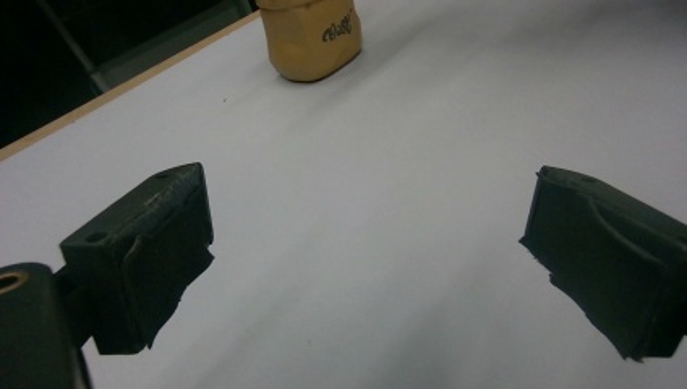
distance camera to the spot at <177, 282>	8 cm.
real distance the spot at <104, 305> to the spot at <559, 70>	28 cm.
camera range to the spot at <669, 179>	16 cm.
